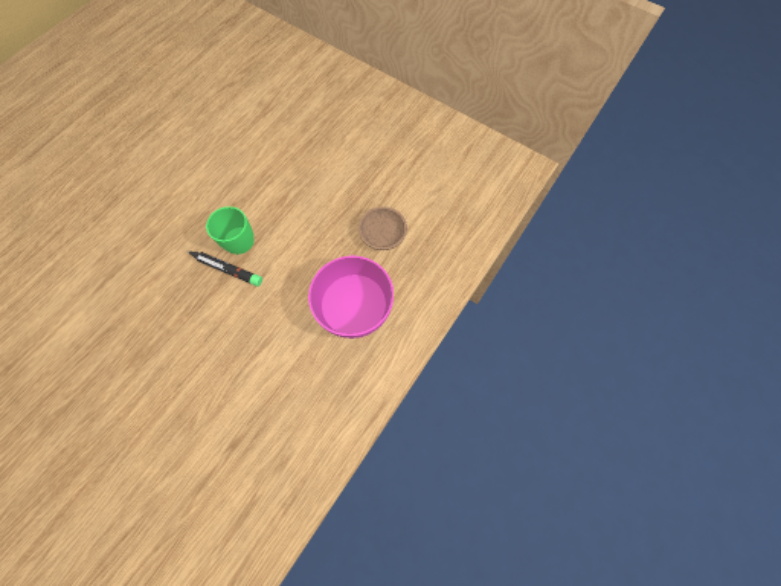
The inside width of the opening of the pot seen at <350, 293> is 0.116 meters.
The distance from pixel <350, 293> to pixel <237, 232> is 0.217 meters.
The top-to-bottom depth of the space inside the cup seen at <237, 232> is 0.052 meters.
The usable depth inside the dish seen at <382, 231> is 0.013 meters.
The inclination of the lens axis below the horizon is 69 deg.
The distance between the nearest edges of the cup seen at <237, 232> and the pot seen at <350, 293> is 0.130 meters.
